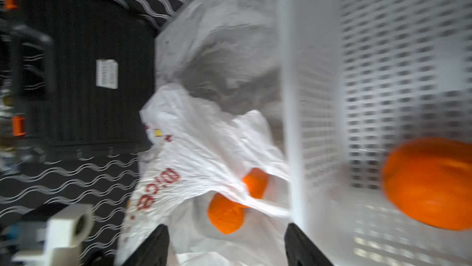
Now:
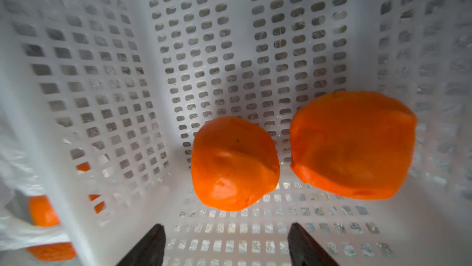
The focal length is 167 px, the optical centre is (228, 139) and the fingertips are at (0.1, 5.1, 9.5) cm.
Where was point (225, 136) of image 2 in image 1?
[446, 150]
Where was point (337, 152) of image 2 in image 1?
out of view
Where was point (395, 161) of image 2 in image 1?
out of view
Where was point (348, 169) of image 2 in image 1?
out of view
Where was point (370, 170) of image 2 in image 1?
out of view
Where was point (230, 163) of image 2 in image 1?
[465, 173]
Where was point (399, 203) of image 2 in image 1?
out of view
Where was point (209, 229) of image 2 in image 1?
[404, 241]
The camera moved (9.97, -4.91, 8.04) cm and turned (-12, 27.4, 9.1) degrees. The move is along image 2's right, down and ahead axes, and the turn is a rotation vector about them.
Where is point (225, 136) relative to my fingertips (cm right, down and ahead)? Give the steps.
Match in image 1: (446, 150)
Lens distortion: small
Without the rotation = (446, 150) rotated by (12, -27.4, -9.1) degrees = (306, 98)
Disparity in x = 306 - 225 = 81 px
Pixels from centre = 306 - 228 = 78 px
Depth = (focal length * move right - pixels from centre * move ahead) / disparity = (167 * 9.97 - 78 * 8.04) / 81 = (1664.99 - 627.12) / 81 = 1037.87 / 81 = 12.8 cm
Right of the camera = (x - centre x) * depth / focal length = (225 - 228) * 12.8 / 167 = -0.2 cm
Down from the camera = (y - centre y) * depth / focal length = (136 - 139) * 12.8 / 167 = -0.2 cm
From the fingertips = (right, down, depth) - fingertips = (-0.2, -0.2, 12.8) - (0.1, 5.1, 9.5) = (-0.3, -5.3, 3.3) cm
Between the fingers? no
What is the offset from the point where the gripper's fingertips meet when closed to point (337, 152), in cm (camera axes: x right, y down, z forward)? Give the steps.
Match in image 1: out of view, so can't triangulate
Depth ~ 10.2 cm
Right of the camera = (x - centre x) * depth / focal length = (337 - 228) * 10.2 / 167 = 6.7 cm
Down from the camera = (y - centre y) * depth / focal length = (152 - 139) * 10.2 / 167 = 0.8 cm
From the fingertips = (right, down, depth) - fingertips = (6.7, 0.8, 10.2) - (0.1, 5.1, 9.5) = (6.6, -4.3, 0.7) cm
Between the fingers? no
